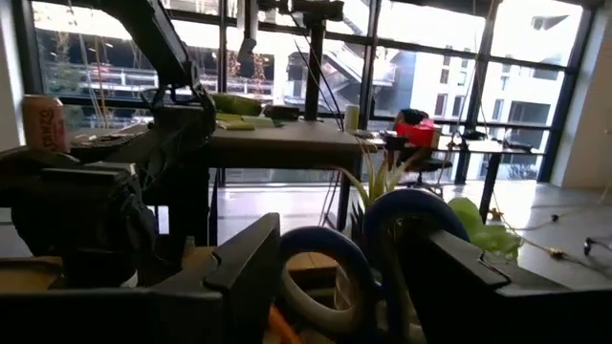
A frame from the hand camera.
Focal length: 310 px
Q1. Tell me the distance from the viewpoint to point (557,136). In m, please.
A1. 4.24 meters

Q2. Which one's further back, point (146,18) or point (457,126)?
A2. point (457,126)

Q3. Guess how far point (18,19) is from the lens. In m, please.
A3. 2.53 meters

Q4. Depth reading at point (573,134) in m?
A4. 4.09 meters

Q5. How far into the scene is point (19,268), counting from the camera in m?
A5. 0.37 meters

